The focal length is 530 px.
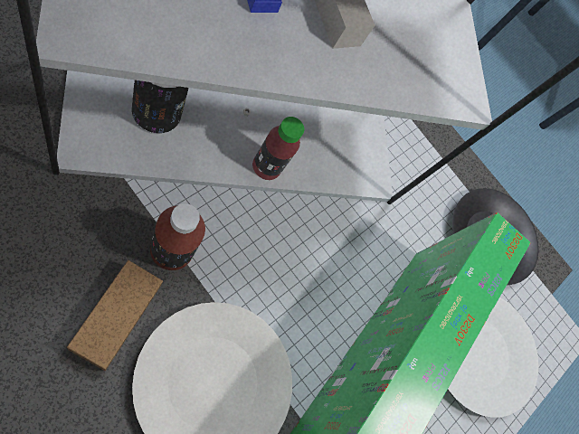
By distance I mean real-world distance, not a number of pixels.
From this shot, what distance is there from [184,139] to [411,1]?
1.115 ft

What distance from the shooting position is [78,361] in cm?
61.1

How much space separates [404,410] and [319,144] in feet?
1.36

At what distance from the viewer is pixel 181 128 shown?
0.74 m

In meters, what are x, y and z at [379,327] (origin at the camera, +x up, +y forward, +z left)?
(-0.141, 0.679, -0.114)

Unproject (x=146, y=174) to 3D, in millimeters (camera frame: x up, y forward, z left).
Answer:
(57, 698, 188)

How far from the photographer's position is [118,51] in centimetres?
48.5

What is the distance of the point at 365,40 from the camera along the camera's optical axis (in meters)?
0.58

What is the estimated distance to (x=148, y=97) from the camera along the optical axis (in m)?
0.64

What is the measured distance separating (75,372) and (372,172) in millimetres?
490

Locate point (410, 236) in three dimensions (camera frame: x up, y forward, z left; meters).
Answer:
(-0.029, 0.810, -0.183)

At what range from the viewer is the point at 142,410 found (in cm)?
59.9

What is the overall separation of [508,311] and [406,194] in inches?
9.09

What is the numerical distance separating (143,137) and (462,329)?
46.6 centimetres

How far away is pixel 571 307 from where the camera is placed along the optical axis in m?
1.74

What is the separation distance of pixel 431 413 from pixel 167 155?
45.3 cm

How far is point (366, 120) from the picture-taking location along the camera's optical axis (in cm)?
84.3

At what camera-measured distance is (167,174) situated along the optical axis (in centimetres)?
70.8
